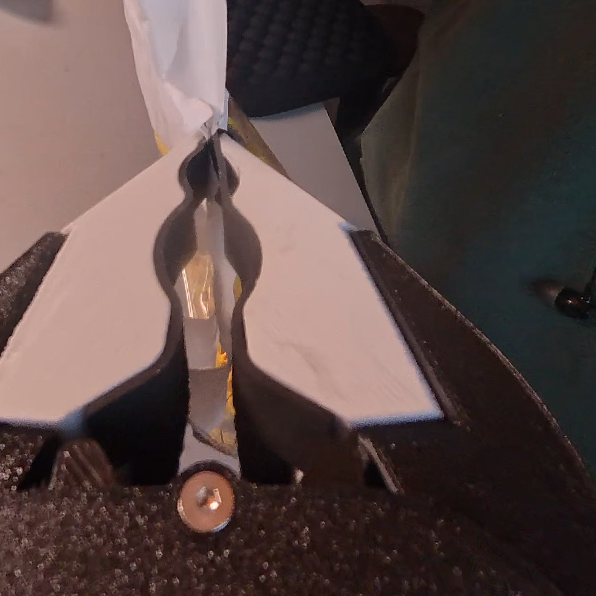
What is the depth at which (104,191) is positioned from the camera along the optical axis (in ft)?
0.929

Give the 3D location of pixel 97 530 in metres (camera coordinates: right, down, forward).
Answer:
(-0.021, 0.022, 0.053)

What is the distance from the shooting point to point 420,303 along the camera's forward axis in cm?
8.8

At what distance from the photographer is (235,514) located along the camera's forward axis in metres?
0.057

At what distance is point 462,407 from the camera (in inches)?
2.96

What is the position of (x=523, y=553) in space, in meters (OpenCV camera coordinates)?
(0.022, 0.025, 0.063)

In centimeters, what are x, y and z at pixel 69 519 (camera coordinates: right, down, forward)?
(-2.4, 2.2, 5.3)

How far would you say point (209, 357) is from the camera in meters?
0.207

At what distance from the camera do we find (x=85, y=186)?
281 mm

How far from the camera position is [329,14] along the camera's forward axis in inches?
14.53

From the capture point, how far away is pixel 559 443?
7.4 centimetres

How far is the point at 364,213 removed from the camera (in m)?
0.331
